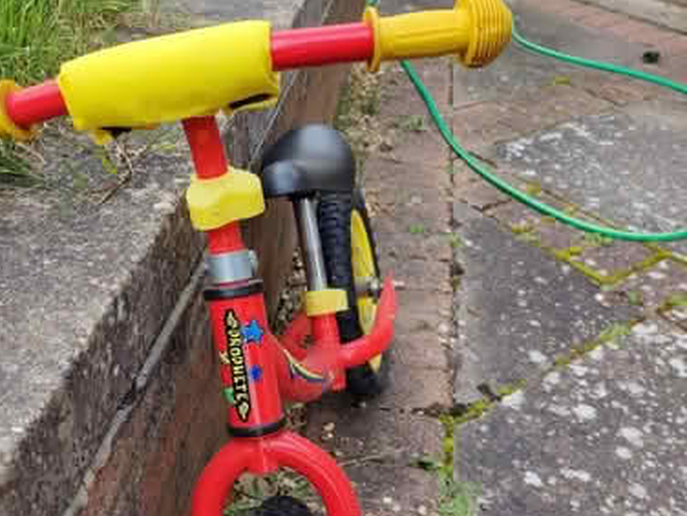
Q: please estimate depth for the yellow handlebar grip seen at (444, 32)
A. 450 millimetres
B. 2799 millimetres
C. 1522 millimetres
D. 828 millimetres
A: D.
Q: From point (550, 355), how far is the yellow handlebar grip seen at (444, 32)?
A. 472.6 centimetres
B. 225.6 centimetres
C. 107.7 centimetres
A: C.
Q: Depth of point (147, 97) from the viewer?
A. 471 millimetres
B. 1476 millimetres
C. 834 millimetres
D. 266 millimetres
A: C.
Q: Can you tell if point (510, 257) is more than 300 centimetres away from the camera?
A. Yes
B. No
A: B.
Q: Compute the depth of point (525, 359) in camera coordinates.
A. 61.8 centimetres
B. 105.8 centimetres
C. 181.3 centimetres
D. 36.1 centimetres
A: C.
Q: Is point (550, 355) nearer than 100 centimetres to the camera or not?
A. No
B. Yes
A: A.
